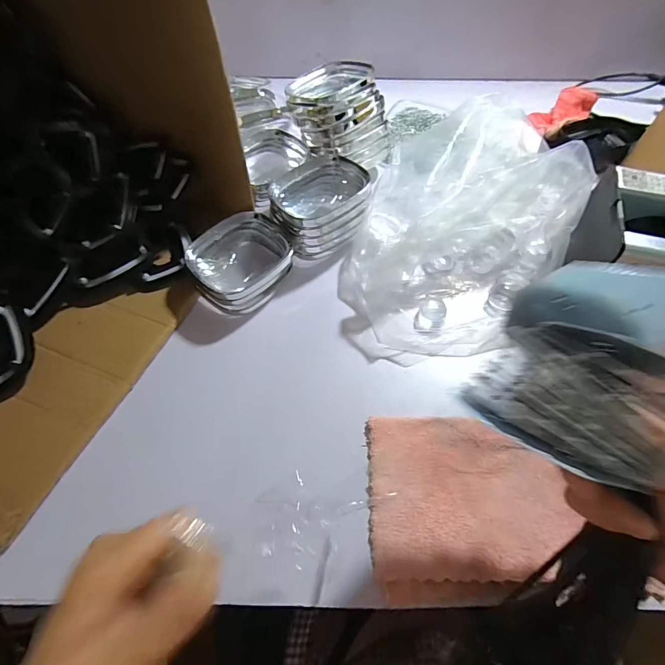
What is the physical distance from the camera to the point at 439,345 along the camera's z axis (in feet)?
1.44

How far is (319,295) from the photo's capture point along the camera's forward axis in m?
0.47

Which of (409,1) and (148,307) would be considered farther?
(409,1)

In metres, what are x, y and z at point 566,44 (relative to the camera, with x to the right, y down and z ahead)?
(0.406, -0.500, 0.645)

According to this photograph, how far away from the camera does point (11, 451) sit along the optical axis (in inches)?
14.08

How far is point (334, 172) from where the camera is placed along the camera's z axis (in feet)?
1.61

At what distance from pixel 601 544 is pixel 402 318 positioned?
27.4cm

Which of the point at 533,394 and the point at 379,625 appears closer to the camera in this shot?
the point at 533,394

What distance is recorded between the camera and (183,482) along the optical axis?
0.41 meters

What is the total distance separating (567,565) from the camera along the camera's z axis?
0.25 m

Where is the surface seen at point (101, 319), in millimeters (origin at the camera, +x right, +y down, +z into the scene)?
(-271, -15, 443)

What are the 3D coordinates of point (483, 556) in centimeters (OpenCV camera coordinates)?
(13.1, 19.5, 32.4)

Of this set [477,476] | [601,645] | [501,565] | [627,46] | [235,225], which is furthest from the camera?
[627,46]

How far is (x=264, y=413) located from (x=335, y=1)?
0.71m

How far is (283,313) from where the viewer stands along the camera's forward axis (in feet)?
1.51

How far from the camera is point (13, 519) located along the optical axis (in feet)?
1.10

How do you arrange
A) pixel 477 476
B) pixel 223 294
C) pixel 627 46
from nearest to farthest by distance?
pixel 477 476
pixel 223 294
pixel 627 46

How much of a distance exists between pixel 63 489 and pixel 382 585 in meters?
0.31

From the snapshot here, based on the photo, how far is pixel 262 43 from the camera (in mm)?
676

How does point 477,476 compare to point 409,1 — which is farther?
point 409,1

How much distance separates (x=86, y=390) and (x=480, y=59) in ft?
2.75

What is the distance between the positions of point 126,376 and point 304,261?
9.73 inches

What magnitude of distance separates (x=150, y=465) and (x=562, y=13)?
91.8 cm
